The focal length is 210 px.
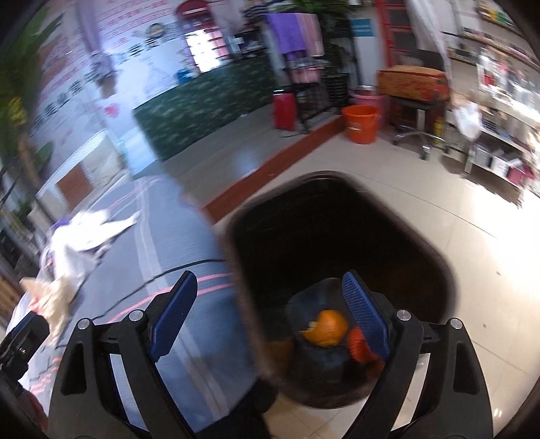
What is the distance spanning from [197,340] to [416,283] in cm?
25.2

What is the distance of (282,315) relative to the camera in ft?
1.507

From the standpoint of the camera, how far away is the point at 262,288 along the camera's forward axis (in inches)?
16.01

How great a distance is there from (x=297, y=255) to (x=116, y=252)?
0.336 metres

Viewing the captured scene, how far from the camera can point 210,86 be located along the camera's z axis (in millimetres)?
2014

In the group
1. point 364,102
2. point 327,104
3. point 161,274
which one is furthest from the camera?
point 327,104

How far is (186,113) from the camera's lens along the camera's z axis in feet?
6.581

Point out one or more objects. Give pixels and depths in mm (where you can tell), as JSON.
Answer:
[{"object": "stool", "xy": [414, 104], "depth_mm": 951}, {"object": "red scrap", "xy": [358, 341]}, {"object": "red container", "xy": [285, 110], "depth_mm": 1538}, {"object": "black bin", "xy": [338, 230], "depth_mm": 358}, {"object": "orange bucket", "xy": [359, 123], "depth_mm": 1339}, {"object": "white paper", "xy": [84, 233]}]

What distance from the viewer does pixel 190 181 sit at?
4.948 feet

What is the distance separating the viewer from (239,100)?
2.295m

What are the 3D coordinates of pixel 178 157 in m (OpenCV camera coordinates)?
(-1.002, -0.662, 2.020)

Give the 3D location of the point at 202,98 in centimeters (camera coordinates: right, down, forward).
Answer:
(-80.2, -138.9, 202.4)

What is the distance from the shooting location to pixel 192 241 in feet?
0.802

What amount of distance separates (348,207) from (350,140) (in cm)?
147.7

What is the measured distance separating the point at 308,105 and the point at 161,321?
5.905ft

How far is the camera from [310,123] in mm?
1615

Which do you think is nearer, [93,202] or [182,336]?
[182,336]
